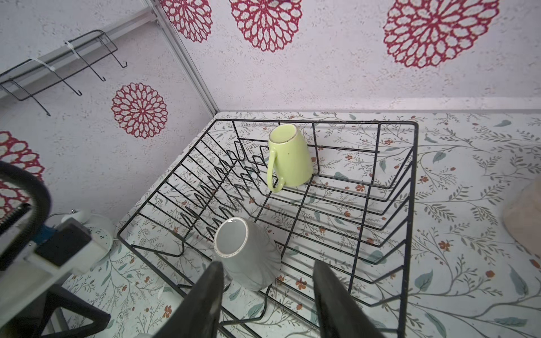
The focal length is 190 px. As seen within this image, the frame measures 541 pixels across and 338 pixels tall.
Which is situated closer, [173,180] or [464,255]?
[464,255]

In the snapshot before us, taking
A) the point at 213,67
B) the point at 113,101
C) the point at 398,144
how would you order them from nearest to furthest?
the point at 398,144 < the point at 113,101 < the point at 213,67

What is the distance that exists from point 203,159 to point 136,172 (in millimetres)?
249

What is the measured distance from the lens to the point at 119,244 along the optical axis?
510mm

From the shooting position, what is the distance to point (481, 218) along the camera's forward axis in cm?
28.2

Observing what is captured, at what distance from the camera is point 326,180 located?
1.373ft

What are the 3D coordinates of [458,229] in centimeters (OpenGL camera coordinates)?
(28.6, -9.0, -28.4)

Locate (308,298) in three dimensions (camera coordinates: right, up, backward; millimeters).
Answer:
(62, -193, -293)

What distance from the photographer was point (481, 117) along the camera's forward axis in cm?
38.9

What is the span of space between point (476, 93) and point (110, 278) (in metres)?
0.93

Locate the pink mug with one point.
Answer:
(524,216)

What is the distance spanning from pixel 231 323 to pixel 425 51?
2.047ft

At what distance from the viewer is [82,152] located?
0.54 metres

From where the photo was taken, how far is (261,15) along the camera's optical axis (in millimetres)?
506

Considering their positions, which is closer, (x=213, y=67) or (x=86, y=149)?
(x=86, y=149)

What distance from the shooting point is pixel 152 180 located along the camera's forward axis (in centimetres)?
70.9

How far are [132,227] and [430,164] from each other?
2.422ft

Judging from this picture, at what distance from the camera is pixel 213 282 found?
8.0cm
